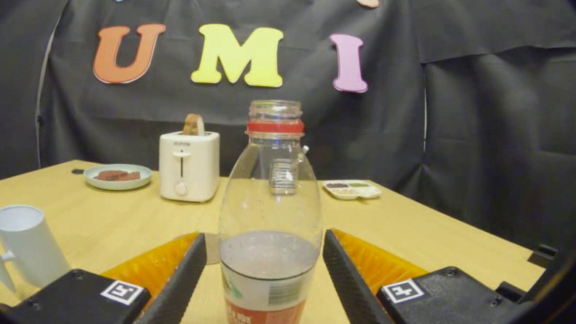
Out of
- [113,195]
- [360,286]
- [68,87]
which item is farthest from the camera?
[68,87]

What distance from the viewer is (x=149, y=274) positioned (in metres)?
0.09

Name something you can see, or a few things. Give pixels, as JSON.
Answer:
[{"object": "white cup", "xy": [27, 244]}]

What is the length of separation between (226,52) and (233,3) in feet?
0.93

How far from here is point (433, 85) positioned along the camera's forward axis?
0.95 m

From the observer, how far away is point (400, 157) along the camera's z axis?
1015mm

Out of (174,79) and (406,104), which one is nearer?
(174,79)

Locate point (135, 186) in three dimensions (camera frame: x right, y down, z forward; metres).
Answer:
(-0.362, 0.075, 0.487)

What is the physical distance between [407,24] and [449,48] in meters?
0.29

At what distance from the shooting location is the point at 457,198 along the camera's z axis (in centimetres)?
85.2

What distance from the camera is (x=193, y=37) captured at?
74.9cm

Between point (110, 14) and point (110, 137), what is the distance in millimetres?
665

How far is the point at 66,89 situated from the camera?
0.64 meters

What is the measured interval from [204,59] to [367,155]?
2.582ft

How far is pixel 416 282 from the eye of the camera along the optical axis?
73 mm

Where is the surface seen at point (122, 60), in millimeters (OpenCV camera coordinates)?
(-647, -448, 692)

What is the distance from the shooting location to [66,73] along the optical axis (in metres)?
0.62

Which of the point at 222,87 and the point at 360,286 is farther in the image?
the point at 222,87
